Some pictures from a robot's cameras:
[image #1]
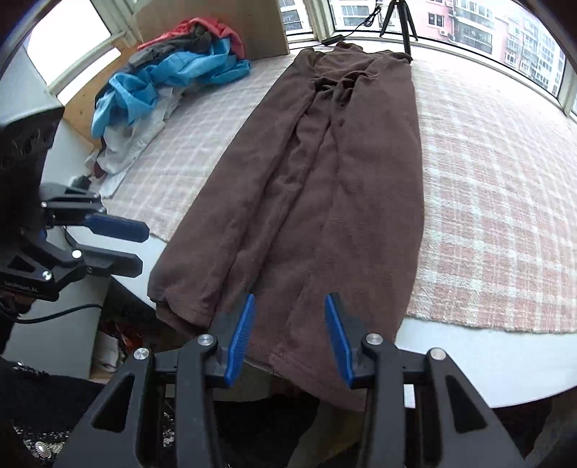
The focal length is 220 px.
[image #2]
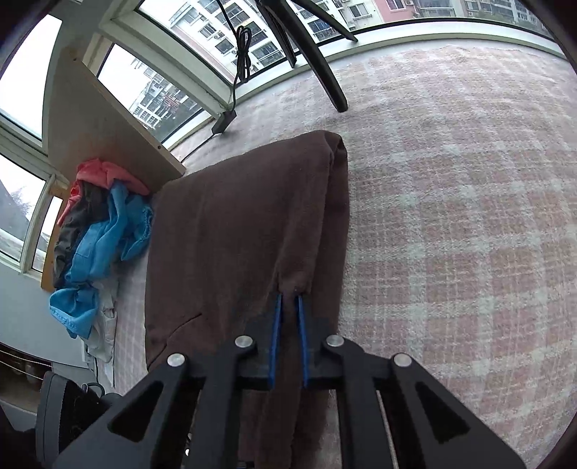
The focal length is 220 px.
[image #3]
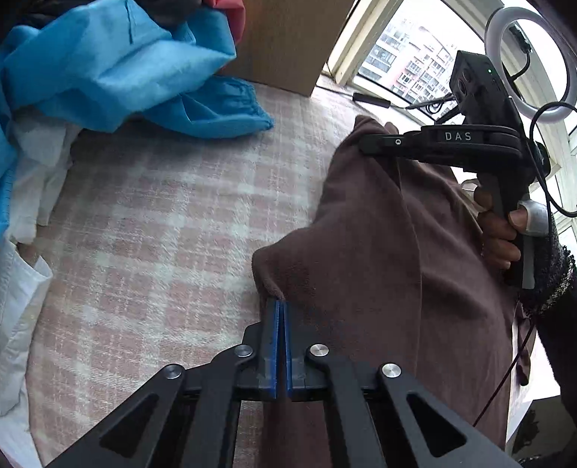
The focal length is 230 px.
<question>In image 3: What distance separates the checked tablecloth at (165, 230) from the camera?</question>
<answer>The depth is 13.7 centimetres.</answer>
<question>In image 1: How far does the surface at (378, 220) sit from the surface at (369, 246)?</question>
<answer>approx 2.3 centimetres</answer>
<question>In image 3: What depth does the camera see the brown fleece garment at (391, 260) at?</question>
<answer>Approximately 15.2 centimetres.</answer>
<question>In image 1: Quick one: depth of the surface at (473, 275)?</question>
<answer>Depth: 13.2 centimetres.</answer>
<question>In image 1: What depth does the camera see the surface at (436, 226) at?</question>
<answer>Looks like 15.7 centimetres.</answer>
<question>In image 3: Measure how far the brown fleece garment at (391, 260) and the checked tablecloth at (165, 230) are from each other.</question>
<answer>roughly 15.4 centimetres</answer>
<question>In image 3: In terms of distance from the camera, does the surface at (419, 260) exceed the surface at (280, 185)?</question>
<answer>Nope.</answer>
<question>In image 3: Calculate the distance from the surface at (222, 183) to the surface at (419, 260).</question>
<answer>I'd say 16.2 centimetres.</answer>
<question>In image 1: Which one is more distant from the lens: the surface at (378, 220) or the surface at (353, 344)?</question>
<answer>The surface at (378, 220) is the more distant one.</answer>
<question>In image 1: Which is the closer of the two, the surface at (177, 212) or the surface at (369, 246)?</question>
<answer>The surface at (369, 246), it seems.</answer>
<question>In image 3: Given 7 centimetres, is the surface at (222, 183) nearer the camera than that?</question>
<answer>Nope.</answer>
